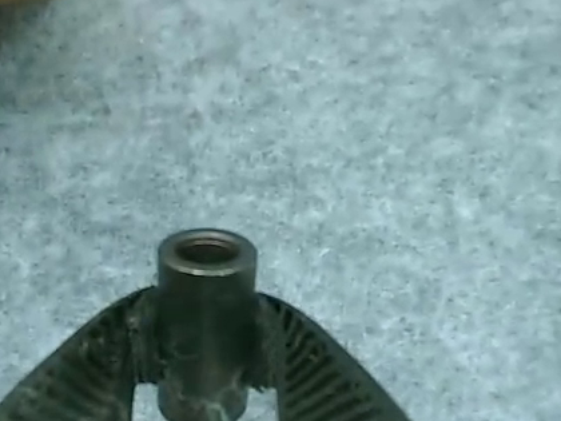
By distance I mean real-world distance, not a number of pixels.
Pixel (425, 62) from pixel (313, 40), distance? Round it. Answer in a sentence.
distance from pixel (425, 62) to pixel (313, 40) is roughly 3 centimetres
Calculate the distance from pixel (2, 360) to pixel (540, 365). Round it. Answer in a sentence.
The direct distance between pixel (2, 360) and pixel (540, 365) works out to 14 centimetres.
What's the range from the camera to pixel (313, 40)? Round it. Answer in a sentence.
In this image, the depth of pixel (313, 40) is roughly 16 centimetres.
